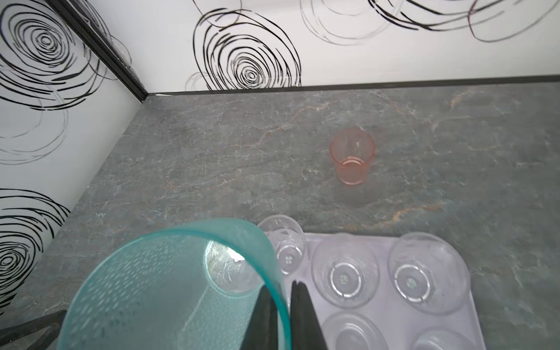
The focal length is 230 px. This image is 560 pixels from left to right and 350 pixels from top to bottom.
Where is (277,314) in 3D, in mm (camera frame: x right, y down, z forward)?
(-1, 46, 85)

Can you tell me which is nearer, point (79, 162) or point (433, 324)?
point (433, 324)

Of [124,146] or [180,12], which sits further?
[124,146]

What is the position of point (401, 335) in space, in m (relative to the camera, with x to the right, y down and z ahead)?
(0.164, 0.202, 0.324)

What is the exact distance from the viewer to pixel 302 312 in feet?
0.253

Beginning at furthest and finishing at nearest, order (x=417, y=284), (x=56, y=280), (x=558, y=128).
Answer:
1. (x=56, y=280)
2. (x=558, y=128)
3. (x=417, y=284)

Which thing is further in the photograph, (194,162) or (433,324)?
(194,162)

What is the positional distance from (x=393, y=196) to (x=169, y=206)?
1.542 feet

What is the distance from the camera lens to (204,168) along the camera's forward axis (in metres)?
0.564

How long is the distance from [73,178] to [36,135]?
0.436 ft

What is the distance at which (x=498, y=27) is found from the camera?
418mm

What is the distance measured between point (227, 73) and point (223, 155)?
0.267 m

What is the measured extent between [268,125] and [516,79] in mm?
530

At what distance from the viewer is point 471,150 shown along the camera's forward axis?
415 mm

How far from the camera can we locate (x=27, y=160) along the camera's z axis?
57.9 centimetres

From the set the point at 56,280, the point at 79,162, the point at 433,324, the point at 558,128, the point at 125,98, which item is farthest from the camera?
the point at 125,98

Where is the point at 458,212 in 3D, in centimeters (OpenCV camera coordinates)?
(28.8, 5.5, 37.6)

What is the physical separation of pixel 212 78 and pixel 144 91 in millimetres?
302

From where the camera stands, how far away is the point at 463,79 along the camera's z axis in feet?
1.664

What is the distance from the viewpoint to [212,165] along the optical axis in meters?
0.560

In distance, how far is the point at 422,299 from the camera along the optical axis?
1.097 feet

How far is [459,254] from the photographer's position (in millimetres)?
350

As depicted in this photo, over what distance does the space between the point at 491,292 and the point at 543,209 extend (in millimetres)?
150
